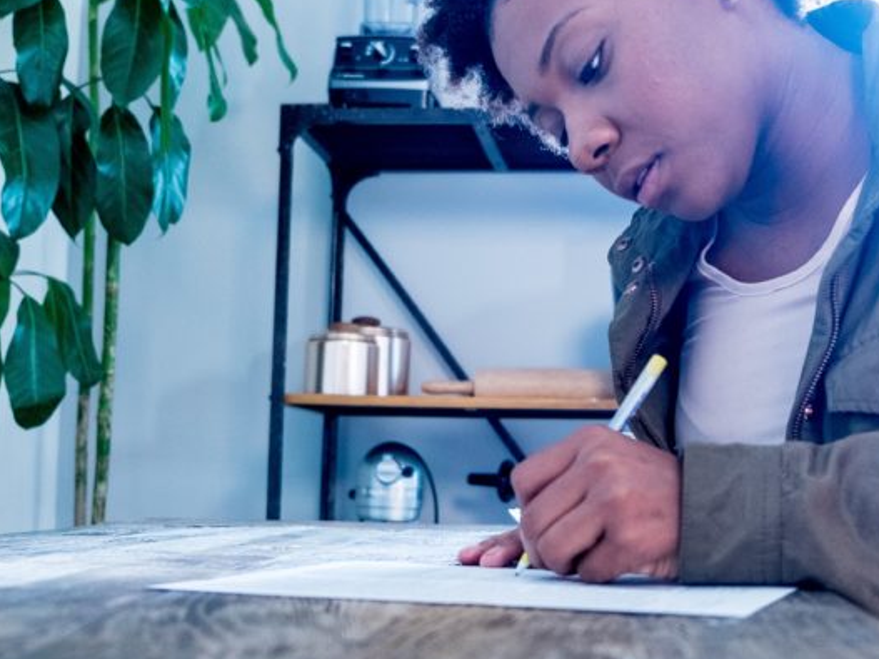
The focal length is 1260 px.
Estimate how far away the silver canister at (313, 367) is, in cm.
243.2
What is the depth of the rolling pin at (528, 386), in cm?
236.5
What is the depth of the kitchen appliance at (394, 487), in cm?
248.6
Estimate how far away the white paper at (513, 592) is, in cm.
62.7
